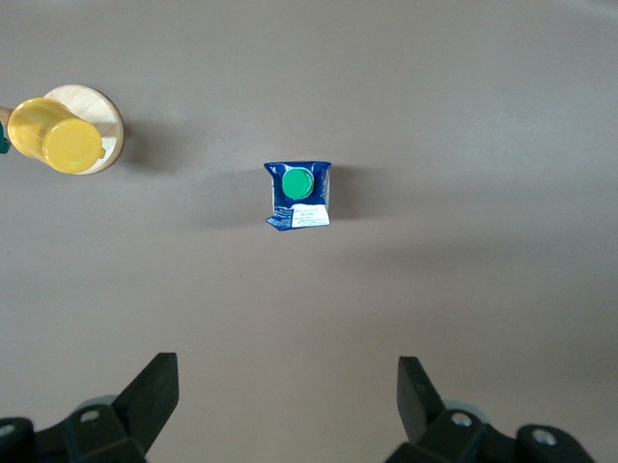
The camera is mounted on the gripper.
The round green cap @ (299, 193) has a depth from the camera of 38 centimeters.
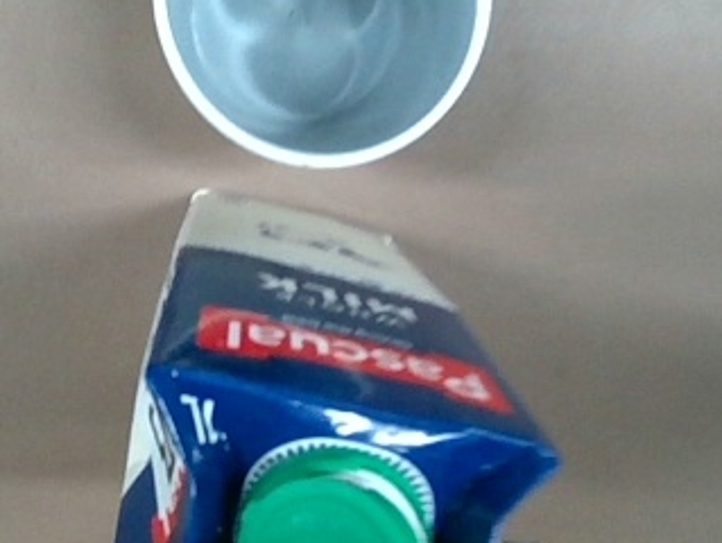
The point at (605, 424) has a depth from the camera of 35 centimeters.
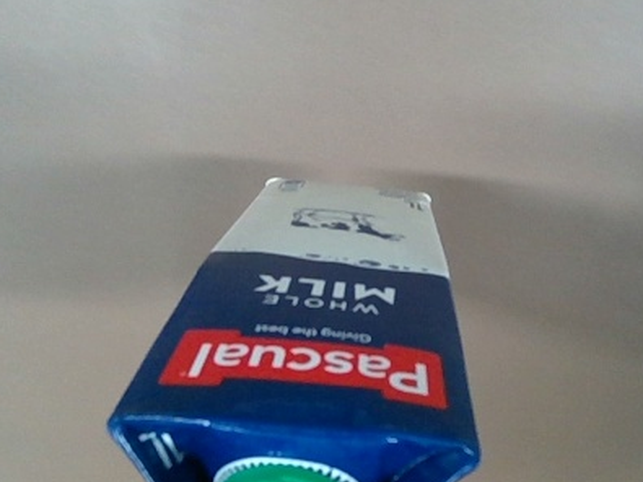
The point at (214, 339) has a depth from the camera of 14 centimeters.
